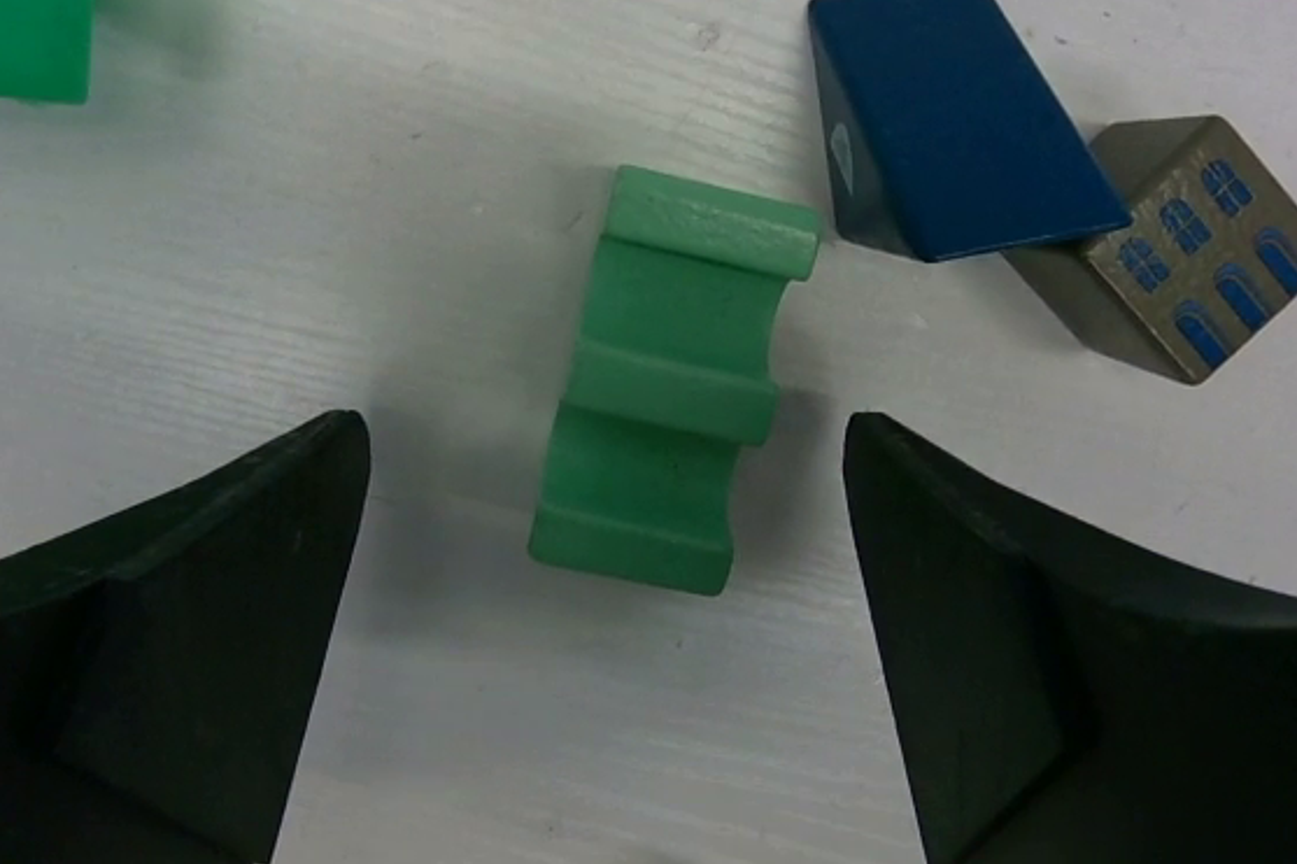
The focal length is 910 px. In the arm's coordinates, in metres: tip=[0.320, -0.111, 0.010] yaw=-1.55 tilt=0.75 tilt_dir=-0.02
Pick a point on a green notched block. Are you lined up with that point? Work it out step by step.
Green notched block: pixel (669, 390)
Where the gripper would land, going straight down: (595, 476)
Error right in the image ~ 0.010 m
Error up in the image ~ 0.018 m
Image right, in the arm's axes = (cos(yaw), sin(yaw)) = (cos(-1.55), sin(-1.55)) = (0.021, -1.000)
Image up, in the arm's axes = (-sin(yaw), cos(yaw)) = (1.000, 0.021)
Move = error right * image right + error up * image up = 0.010 * (0.021, -1.000) + 0.018 * (1.000, 0.021) = (0.018, -0.010) m
New position = tip + move = (0.320, -0.111) + (0.018, -0.010) = (0.338, -0.121) m
Distance to move = sqrt(0.018**2 + (-0.010)**2) = 0.021 m
Lined up (within 0.02 m)? 0.021 >= 0.02, so no
